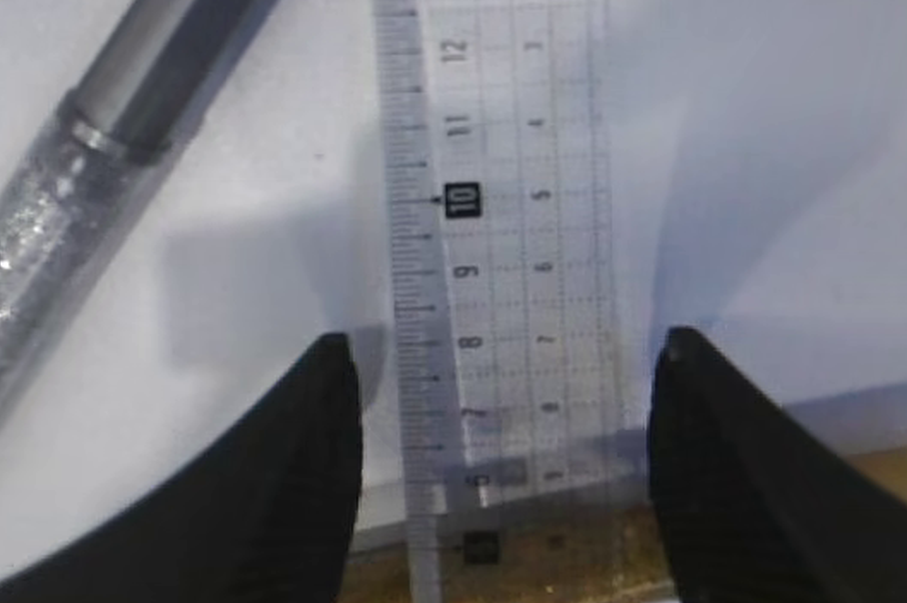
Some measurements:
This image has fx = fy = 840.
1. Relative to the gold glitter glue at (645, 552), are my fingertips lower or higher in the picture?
Higher.
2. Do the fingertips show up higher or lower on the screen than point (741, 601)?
Higher.
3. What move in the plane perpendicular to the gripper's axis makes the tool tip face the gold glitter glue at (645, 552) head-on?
Right: 0.8 in, down: 1.1 in.
